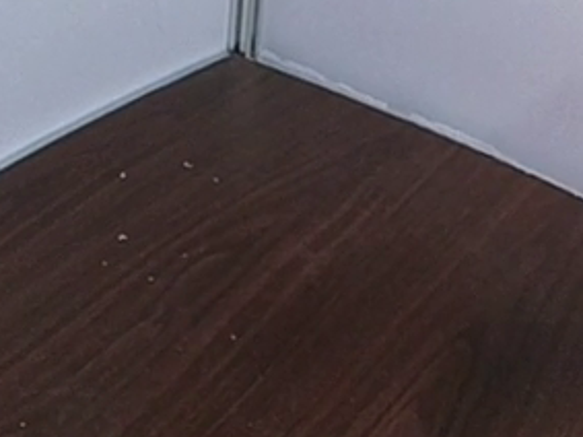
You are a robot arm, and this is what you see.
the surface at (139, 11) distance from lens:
70.5 cm.
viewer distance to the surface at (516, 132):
70.8 cm.
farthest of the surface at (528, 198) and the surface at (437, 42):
The surface at (437, 42).
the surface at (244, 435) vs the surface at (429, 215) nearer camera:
The surface at (244, 435).
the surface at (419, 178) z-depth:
63.1 cm.
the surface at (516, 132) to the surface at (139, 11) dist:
41.8 cm.
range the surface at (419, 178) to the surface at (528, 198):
10.6 cm.
